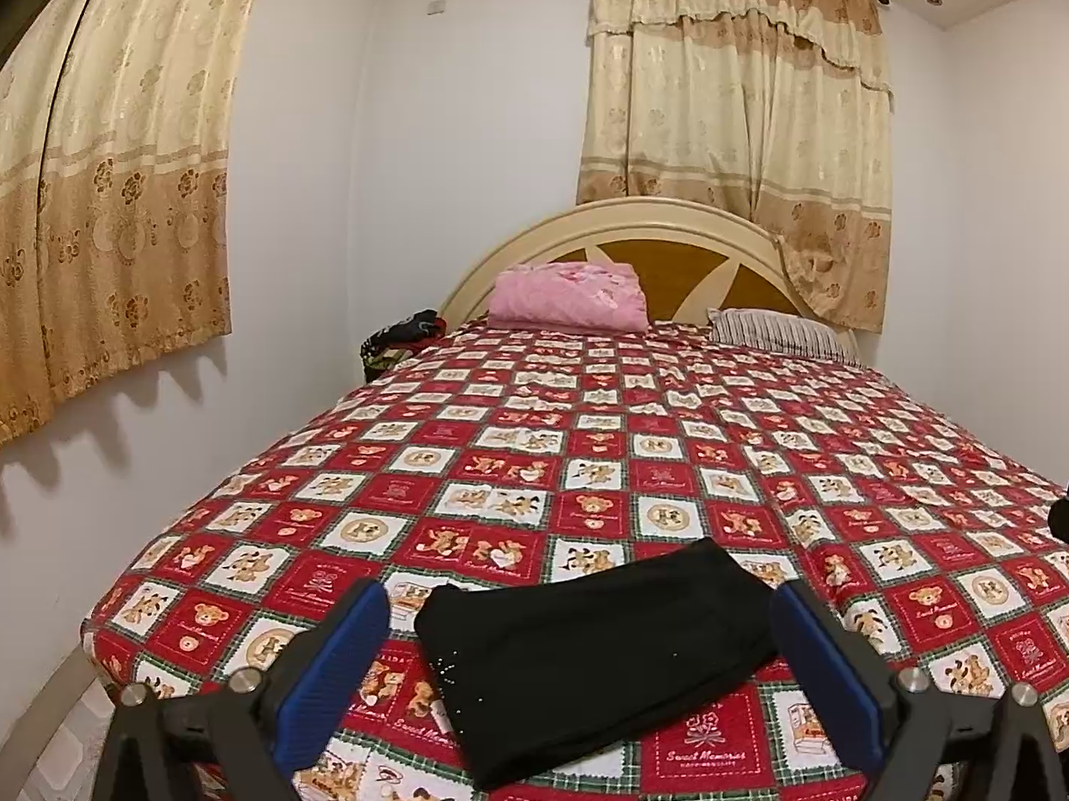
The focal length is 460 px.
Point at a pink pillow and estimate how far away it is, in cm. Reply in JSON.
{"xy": [572, 296], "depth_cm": 157.1}
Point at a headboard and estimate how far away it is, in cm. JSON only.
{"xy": [697, 259], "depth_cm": 182.0}
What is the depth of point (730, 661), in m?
0.31
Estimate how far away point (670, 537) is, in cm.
50.6
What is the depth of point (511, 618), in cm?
33.6
